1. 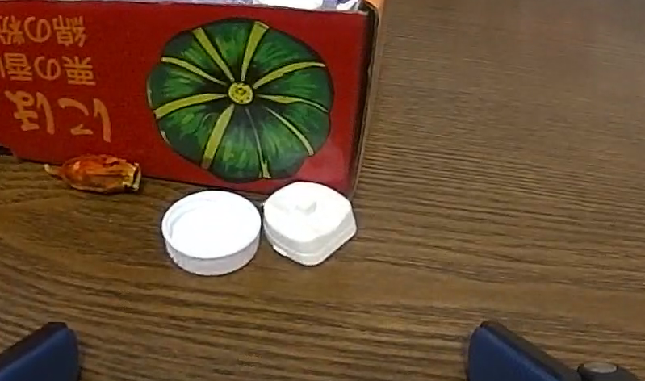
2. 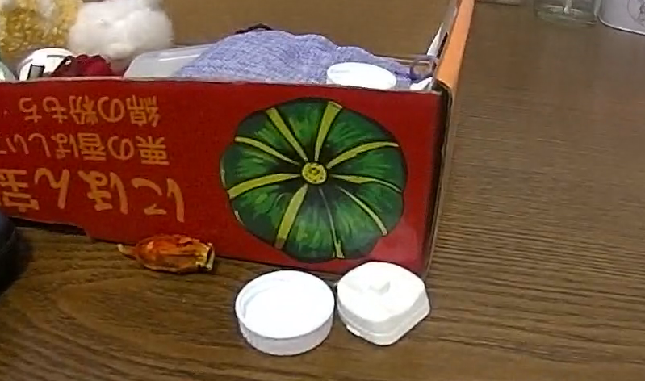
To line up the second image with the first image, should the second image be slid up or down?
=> up
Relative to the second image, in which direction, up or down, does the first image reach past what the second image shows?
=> down
